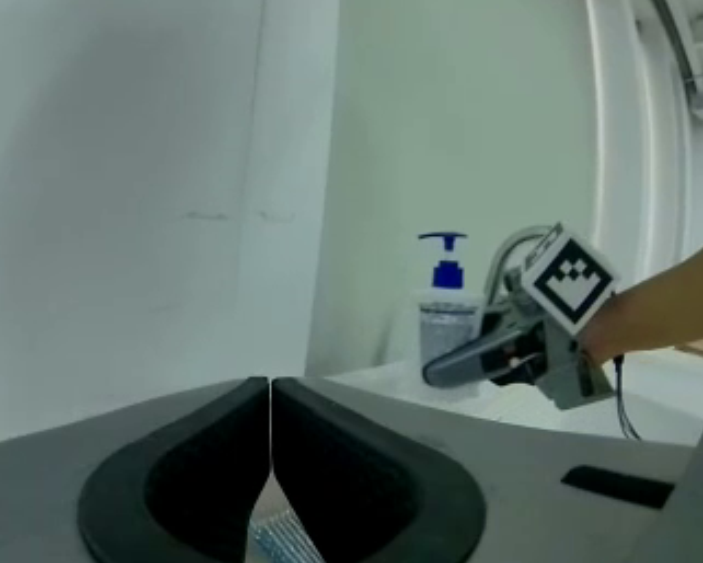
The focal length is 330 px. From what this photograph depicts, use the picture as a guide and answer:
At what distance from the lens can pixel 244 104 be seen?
0.285 m

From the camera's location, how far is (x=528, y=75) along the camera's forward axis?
823 millimetres

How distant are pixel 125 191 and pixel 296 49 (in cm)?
23.9

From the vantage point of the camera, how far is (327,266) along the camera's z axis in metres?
0.553

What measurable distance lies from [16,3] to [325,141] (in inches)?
14.00

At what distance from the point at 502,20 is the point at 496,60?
0.153m

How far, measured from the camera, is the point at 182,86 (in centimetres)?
24.7

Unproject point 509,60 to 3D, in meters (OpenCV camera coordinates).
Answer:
(0.454, -0.558, 0.762)

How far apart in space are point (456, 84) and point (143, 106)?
661 mm

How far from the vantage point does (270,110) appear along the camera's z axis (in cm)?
30.2

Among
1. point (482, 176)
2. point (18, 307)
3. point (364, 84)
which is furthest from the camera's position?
point (482, 176)

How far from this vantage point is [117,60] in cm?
20.6

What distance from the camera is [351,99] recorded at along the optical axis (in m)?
0.517

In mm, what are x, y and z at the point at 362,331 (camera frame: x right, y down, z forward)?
(21, 92, 623)

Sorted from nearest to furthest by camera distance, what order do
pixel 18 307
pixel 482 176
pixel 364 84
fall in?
pixel 18 307
pixel 364 84
pixel 482 176

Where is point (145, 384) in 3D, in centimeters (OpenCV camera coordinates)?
(-20.2, 11.4, 29.5)

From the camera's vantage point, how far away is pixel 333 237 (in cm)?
55.0

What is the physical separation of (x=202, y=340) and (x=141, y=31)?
0.320 m

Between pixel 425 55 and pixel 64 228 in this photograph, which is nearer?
pixel 64 228

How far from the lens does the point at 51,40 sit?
0.540 ft

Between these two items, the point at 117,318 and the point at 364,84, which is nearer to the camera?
the point at 117,318

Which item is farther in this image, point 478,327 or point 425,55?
point 425,55

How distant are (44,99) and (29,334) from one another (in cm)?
22.4
